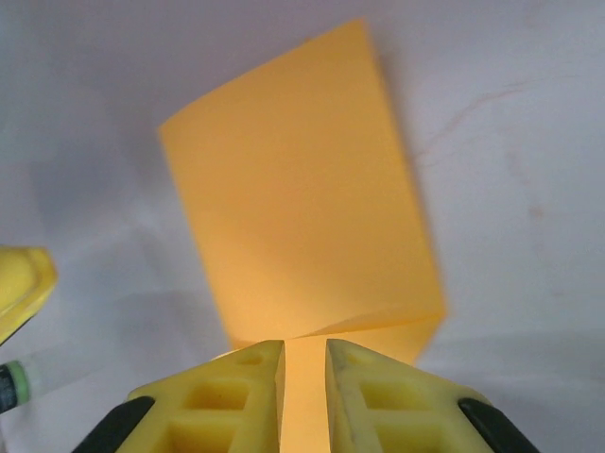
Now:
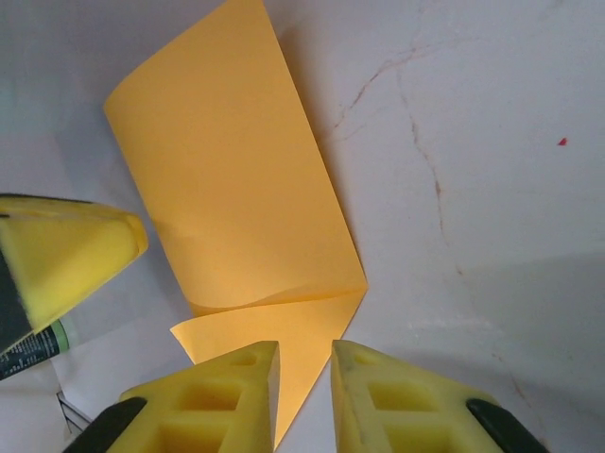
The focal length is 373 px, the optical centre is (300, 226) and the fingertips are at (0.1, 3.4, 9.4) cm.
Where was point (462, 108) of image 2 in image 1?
[569, 136]
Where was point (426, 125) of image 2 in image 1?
[527, 153]
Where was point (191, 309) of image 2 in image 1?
[232, 344]
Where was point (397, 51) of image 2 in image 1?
[495, 85]
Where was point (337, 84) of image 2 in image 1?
[427, 113]
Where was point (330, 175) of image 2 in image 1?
[414, 198]
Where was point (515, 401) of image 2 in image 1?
out of view
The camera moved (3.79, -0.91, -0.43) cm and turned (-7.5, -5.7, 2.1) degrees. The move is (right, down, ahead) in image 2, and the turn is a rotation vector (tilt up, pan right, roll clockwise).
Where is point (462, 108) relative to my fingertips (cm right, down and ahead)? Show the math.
Same point in image 1: (569, 136)
Lens distortion: small
With the camera's turn undone = (569, 136) rotated by (7.5, 5.7, -2.1) degrees = (640, 60)
Parallax in x = 640 − 462 = 178 px
Pixels from centre = 640 − 300 = 340 px
Depth = (focal length × move right − pixels from centre × move ahead) ÷ parallax = (373 × 3.79 − 340 × (-0.43)) ÷ 178 = (1413.67 − (-146.2)) ÷ 178 = 1559.87 ÷ 178 = 8.8 cm
Right of the camera = (x − centre x) × depth ÷ focal length = (462 − 300) × 8.8 ÷ 373 = 3.8 cm
Down from the camera = (y − centre y) × depth ÷ focal length = (108 − 226) × 8.8 ÷ 373 = -2.8 cm
Offset = (right, down, depth) − fingertips = (3.8, -2.8, 8.8) − (0.1, 3.4, 9.4) = (3.7, -6.2, -0.6) cm
Between the fingers? no
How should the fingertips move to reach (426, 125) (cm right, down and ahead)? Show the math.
Same point in image 1: (527, 153)
Lens distortion: small
With the camera's turn undone = (527, 153) rotated by (7.5, 5.7, -2.1) degrees = (587, 83)
Parallax in x = 587 − 426 = 161 px
Pixels from centre = 587 − 300 = 287 px
Depth = (focal length × move right − pixels from centre × move ahead) ÷ parallax = (373 × 3.79 − 287 × (-0.43)) ÷ 161 = (1413.67 − (-123.41)) ÷ 161 = 1537.08 ÷ 161 = 9.5 cm
Right of the camera = (x − centre x) × depth ÷ focal length = (426 − 300) × 9.5 ÷ 373 = 3.2 cm
Down from the camera = (y − centre y) × depth ÷ focal length = (125 − 226) × 9.5 ÷ 373 = -2.6 cm
Offset = (right, down, depth) − fingertips = (3.2, -2.6, 9.5) − (0.1, 3.4, 9.4) = (3.1, -6.0, 0.1) cm
Between the fingers? no
